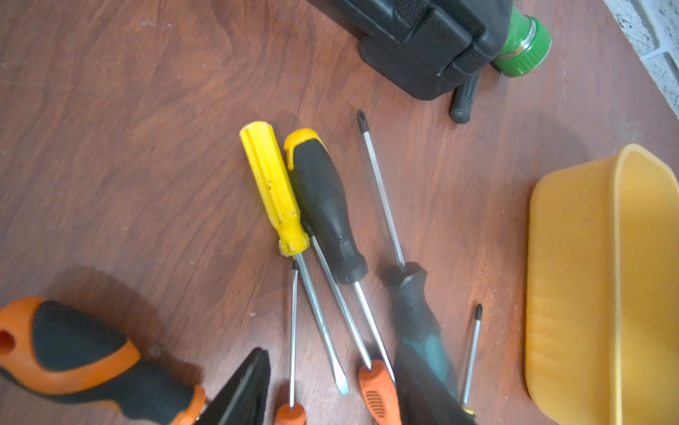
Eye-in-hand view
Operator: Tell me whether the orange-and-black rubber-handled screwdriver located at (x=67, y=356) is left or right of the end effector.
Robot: left
